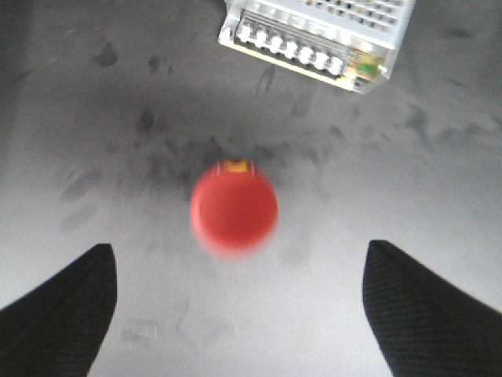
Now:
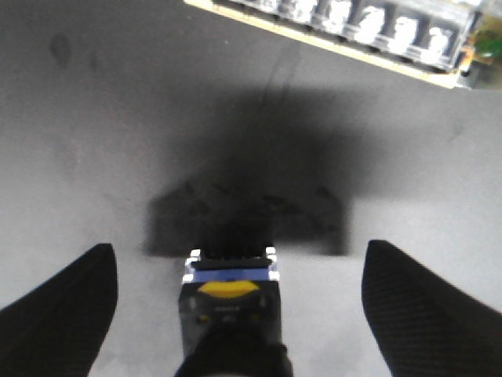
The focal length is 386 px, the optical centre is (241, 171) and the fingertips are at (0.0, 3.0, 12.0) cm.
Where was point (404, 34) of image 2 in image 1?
[320, 58]
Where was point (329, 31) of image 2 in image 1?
[287, 57]
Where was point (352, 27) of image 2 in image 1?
[298, 55]
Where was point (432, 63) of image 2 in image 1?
[336, 73]
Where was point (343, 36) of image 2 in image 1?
[294, 59]
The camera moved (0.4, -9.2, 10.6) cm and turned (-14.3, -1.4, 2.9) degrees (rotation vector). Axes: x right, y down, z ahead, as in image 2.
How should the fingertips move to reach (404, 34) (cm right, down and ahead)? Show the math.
In image 1: (320, 58)
Lens distortion: small
Corrected for the turn = (320, 58) rotated by (14.3, 1.4, -2.9) degrees = (331, -63)
Shift in y = -63 − 34 = -97 px
Pixels from centre = -63 − 171 = -234 px
Depth = (focal length × move down − pixels from centre × move ahead) / shift = (386 × (-9.2) − (-234) × 10.6) / (-97) = (-3551.2 − (-2480.4)) / (-97) = -1070.8 / (-97) = 11.0 cm
Right of the camera = (x − centre x) × depth / focal length = (404 − 241) × 11.0 / 386 = 4.6 cm
Down from the camera = (y − centre y) × depth / focal length = (34 − 171) × 11.0 / 386 = -3.9 cm
Offset = (right, down, depth) − fingertips = (4.6, -3.9, 11.0) − (0.0, 3.0, 12.0) = (4.6, -6.9, -1.0) cm
Between the fingers? no
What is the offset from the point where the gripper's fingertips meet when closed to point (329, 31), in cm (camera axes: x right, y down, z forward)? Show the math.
In image 1: (287, 57)
Lens distortion: small
Corrected for the turn = (287, 57) rotated by (14.3, 1.4, -2.9) degrees = (293, -62)
Shift in y = -62 − 31 = -93 px
Pixels from centre = -62 − 171 = -233 px
Depth = (focal length × move down − pixels from centre × move ahead) / shift = (386 × (-9.2) − (-233) × 10.6) / (-93) = (-3551.2 − (-2469.8)) / (-93) = -1081.4 / (-93) = 11.6 cm
Right of the camera = (x − centre x) × depth / focal length = (329 − 241) × 11.6 / 386 = 2.6 cm
Down from the camera = (y − centre y) × depth / focal length = (31 − 171) × 11.6 / 386 = -4.2 cm
Offset = (right, down, depth) − fingertips = (2.6, -4.2, 11.6) − (0.0, 3.0, 12.0) = (2.6, -7.2, -0.4) cm
Between the fingers? no
